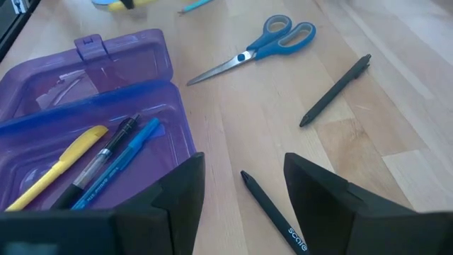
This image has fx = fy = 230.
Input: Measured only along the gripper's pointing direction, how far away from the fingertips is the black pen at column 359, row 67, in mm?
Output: 190 mm
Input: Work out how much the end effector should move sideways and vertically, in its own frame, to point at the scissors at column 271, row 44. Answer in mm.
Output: Right 49 mm and up 51 mm
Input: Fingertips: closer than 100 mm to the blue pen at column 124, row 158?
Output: No
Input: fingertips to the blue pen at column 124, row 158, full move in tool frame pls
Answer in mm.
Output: Left 110 mm, down 52 mm and forward 107 mm
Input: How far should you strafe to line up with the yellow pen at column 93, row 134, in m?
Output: Left 0.148 m
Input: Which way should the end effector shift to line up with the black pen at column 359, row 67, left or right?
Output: Right
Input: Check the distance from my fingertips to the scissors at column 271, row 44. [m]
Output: 0.243 m
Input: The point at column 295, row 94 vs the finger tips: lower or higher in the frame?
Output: Higher
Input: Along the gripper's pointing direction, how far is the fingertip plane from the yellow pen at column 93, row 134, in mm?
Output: 126 mm
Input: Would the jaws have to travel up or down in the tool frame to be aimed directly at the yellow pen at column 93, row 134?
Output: Down
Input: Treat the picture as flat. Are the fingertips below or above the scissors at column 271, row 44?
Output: Below
